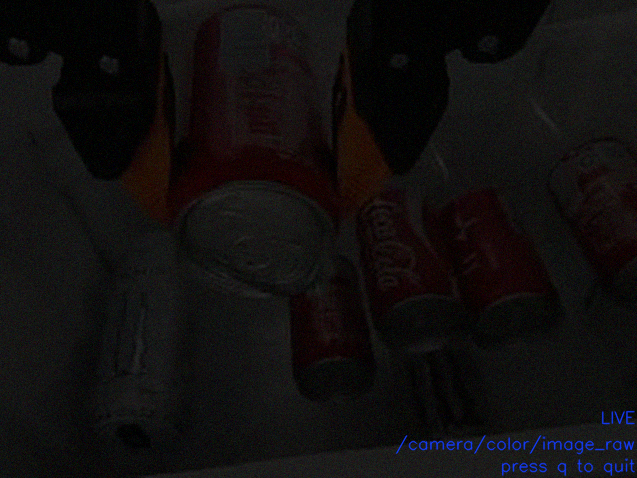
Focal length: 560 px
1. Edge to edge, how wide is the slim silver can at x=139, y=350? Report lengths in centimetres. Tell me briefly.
4.9 cm or so.
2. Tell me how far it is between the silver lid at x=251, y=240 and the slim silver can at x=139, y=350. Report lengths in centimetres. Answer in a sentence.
They're about 18.6 cm apart.
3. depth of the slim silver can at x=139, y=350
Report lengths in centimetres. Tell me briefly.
33.9 cm, roughly.
